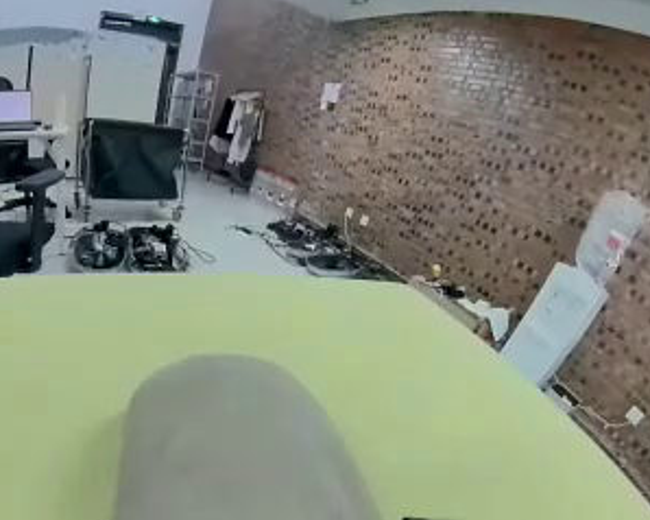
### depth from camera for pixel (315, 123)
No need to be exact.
4089 millimeters

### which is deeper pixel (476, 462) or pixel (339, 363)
Pixel (339, 363)

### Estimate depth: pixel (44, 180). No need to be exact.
832 millimeters

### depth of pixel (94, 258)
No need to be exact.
1583 millimeters

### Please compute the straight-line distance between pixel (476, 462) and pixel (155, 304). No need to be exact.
250 millimeters

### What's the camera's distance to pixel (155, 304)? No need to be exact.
229 millimeters

